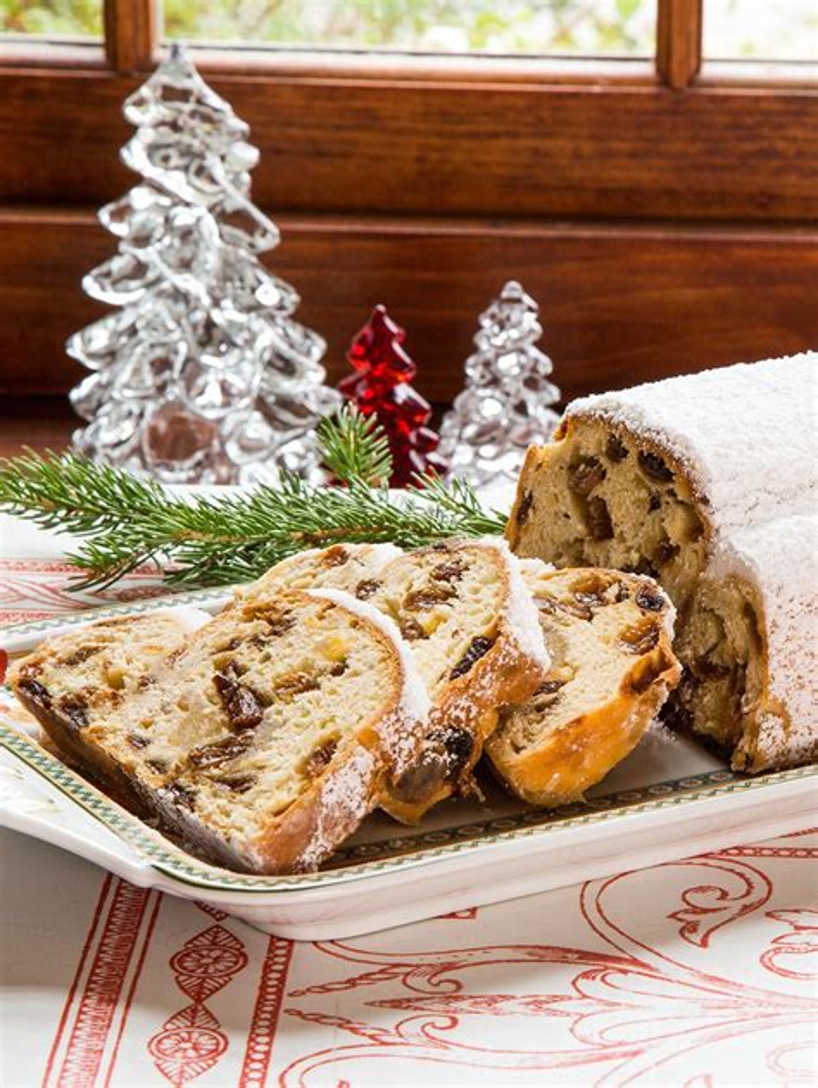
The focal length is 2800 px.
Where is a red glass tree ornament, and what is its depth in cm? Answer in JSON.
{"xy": [392, 398], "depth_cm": 132.8}
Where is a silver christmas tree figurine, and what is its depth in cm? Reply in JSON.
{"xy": [197, 309], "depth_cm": 136.4}
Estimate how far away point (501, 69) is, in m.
1.494
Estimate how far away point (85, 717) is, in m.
0.906
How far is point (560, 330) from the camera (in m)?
1.512
